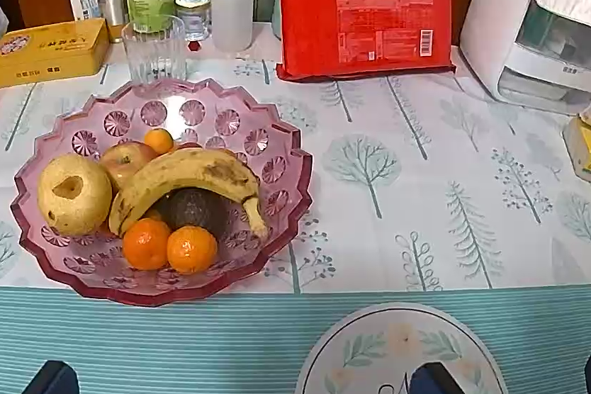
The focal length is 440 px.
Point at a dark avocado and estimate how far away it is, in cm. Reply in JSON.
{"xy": [195, 207], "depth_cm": 37.1}
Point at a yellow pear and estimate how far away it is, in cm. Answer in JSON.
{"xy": [74, 194], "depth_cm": 35.4}
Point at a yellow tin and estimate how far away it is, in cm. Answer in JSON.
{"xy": [49, 52], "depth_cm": 54.5}
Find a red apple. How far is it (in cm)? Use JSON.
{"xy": [127, 161], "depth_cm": 40.3}
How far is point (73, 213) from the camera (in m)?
0.346
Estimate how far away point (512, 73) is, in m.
0.530
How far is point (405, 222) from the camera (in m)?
0.442
